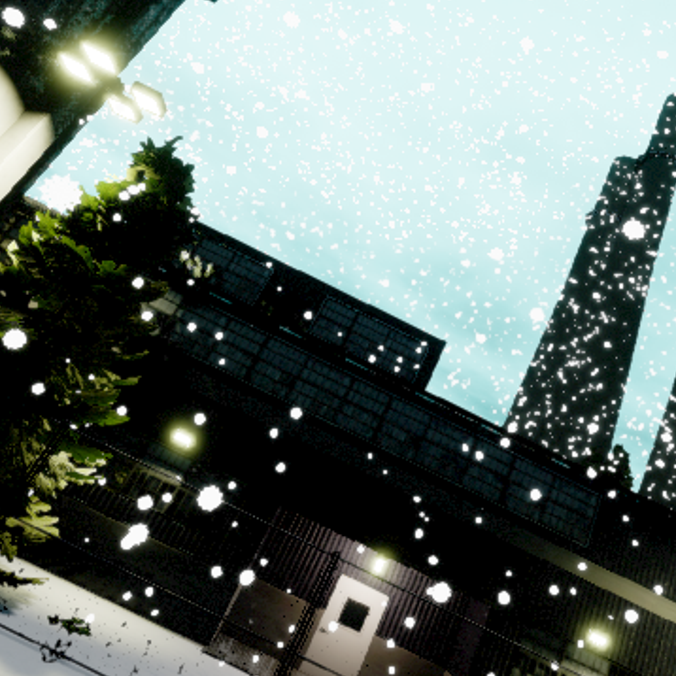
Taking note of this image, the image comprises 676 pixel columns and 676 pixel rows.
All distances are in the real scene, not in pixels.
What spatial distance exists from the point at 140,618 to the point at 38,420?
18.8 ft

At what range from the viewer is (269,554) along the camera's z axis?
58.9 feet

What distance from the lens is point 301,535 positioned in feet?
59.5

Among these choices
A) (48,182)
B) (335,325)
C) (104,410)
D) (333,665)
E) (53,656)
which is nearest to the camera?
(48,182)

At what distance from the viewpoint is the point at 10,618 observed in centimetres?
1180

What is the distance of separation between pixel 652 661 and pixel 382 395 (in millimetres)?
9893

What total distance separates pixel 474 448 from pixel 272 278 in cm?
902

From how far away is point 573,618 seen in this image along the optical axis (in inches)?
624

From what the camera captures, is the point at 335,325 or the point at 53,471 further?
the point at 335,325

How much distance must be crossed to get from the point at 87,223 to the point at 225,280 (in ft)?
23.9

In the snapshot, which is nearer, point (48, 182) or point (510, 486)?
point (48, 182)

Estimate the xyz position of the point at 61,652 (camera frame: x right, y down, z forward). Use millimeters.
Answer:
(-4088, 4723, 10512)

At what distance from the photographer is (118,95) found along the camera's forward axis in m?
14.7

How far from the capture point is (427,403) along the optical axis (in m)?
17.2

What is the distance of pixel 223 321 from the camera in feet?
58.4

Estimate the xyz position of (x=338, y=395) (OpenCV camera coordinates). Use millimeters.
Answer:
(142, 1551, 17344)

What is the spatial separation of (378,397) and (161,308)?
6561mm

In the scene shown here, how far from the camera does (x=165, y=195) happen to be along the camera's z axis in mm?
13847

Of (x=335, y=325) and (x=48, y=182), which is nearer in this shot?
(x=48, y=182)

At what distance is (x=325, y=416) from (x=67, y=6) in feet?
38.9

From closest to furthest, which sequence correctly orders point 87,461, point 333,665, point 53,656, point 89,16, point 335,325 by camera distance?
point 53,656, point 87,461, point 89,16, point 333,665, point 335,325

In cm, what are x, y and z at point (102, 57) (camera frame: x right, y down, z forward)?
(-495, -607, 1335)

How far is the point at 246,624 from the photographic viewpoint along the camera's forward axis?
17507 millimetres
